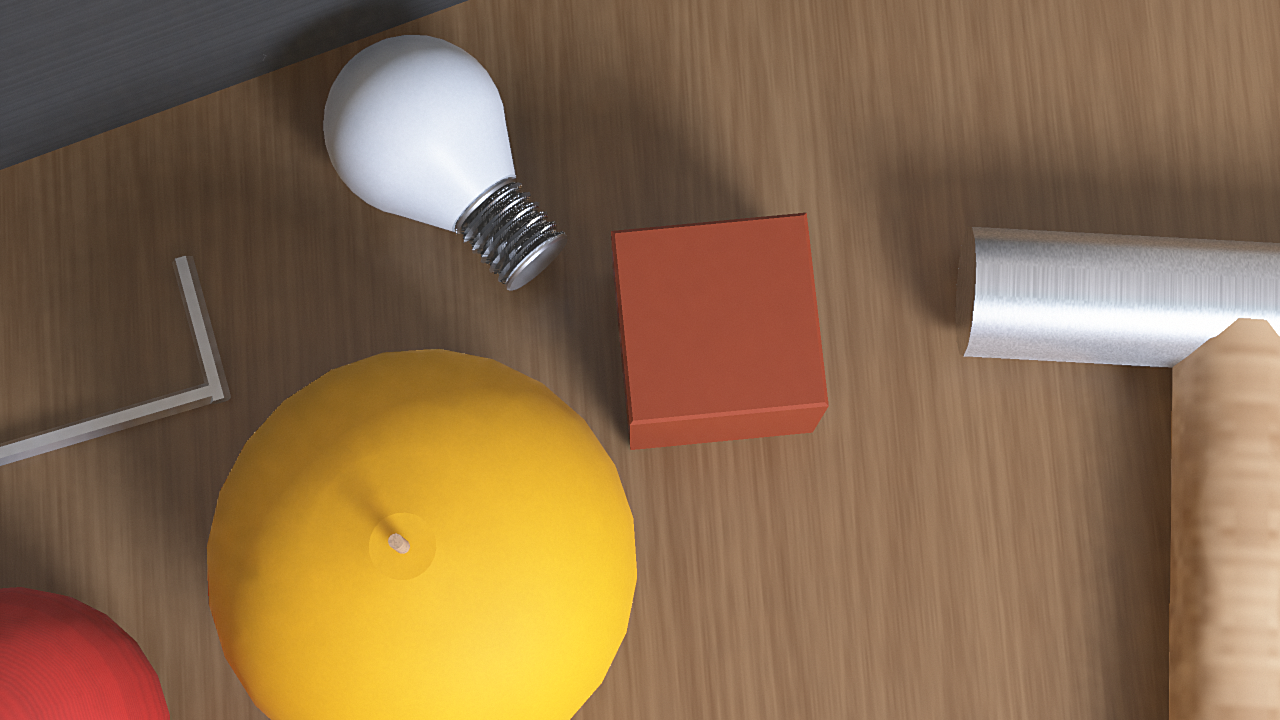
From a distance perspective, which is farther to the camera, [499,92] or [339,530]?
[499,92]

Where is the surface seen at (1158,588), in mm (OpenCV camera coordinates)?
(107, 47, 428)

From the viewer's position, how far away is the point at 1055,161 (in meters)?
0.443

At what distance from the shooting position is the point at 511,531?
0.358 meters

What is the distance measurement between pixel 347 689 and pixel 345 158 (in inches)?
4.42

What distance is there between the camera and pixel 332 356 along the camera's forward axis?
43.6 centimetres

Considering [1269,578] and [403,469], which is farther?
[1269,578]

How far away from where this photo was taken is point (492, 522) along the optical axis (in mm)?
358

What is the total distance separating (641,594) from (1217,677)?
0.115 m

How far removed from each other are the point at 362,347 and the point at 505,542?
0.092 m

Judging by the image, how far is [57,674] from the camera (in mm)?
375

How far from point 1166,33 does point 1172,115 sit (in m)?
0.018

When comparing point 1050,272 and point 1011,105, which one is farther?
point 1011,105

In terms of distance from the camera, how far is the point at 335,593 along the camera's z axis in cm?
35.5

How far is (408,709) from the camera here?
359 mm

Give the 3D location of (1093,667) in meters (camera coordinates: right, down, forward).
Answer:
(0.093, 0.063, 0.425)

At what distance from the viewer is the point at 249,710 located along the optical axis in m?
0.423
